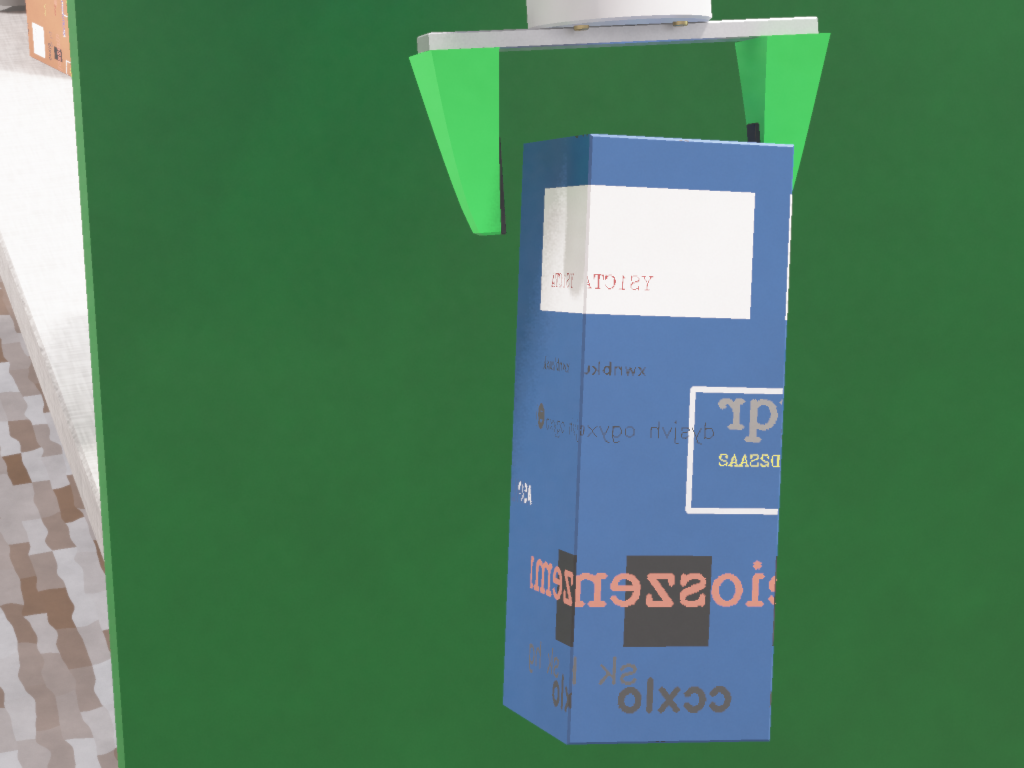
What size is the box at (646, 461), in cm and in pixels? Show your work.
Physical size ≈ 19.2 cm
Edges: (636, 742), (659, 138)
Apparent size = sqrt((659 - 636)^2 + (742 - 138)^2) = 604 px
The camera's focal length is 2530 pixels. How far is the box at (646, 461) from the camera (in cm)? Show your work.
Distance = focal length * physical size / apparent size = 2530 * 19.2 / 604 = 80.4 cm
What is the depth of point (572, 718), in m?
0.800
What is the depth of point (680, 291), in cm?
80.3
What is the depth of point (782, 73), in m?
0.837
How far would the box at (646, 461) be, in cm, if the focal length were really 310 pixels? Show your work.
Distance = focal length * physical size / apparent size = 310 * 19.2 / 604 = 9.9 cm
